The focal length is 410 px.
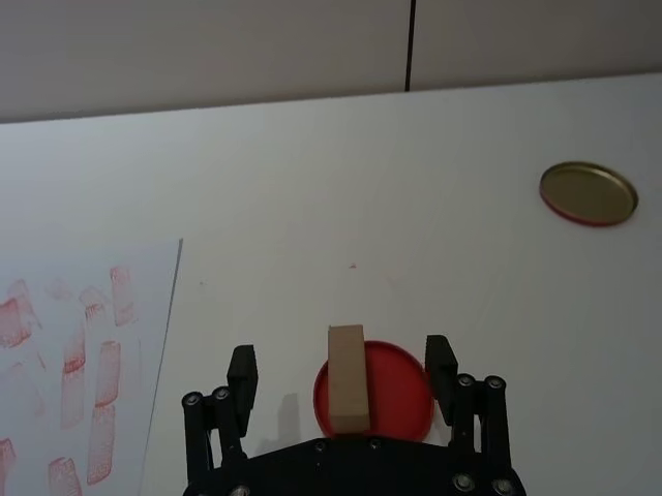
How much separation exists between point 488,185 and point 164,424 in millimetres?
273

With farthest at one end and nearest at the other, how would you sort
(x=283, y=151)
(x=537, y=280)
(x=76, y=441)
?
(x=283, y=151), (x=537, y=280), (x=76, y=441)

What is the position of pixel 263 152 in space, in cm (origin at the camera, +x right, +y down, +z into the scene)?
(-5.8, -8.4, 35.5)

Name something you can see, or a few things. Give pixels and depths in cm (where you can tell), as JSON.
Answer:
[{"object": "gold round lid", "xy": [588, 193], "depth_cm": 29.6}, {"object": "stamp", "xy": [348, 378]}, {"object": "red ink-pad dish", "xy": [398, 391], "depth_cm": 21.7}]

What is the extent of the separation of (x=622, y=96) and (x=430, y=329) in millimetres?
299

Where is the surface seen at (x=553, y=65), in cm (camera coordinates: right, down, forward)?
(21.3, -17.5, 38.4)

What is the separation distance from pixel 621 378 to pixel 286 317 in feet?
0.63

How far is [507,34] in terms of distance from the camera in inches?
14.24

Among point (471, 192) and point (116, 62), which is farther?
point (116, 62)

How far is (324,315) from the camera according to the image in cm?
25.7

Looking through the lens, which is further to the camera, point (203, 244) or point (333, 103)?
point (333, 103)

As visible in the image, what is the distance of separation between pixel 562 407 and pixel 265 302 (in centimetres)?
17.9

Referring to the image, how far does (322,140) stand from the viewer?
35.8 cm

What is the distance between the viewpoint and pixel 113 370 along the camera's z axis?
0.24 metres

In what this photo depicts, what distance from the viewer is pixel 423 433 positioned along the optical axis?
204 mm

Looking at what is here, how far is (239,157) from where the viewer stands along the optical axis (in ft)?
1.16

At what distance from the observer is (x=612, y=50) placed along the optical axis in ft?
1.23

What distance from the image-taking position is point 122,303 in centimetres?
27.3
